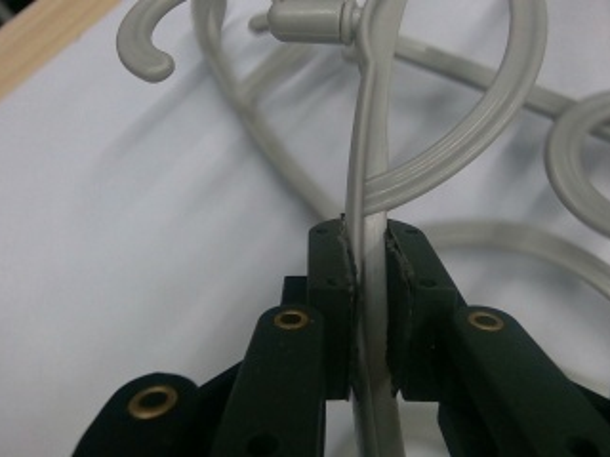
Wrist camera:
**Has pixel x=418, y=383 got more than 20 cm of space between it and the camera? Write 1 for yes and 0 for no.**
0

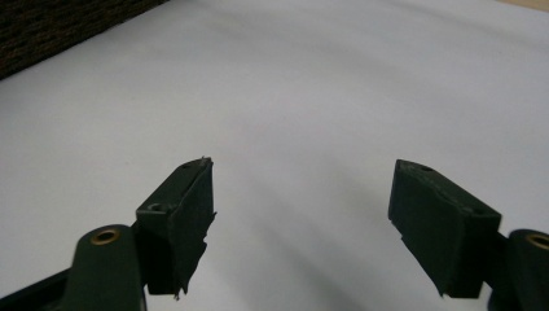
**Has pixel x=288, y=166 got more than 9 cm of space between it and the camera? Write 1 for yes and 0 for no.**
1

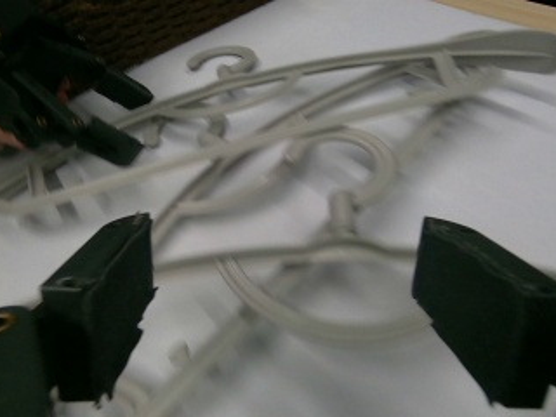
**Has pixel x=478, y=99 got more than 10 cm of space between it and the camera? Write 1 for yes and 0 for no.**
1

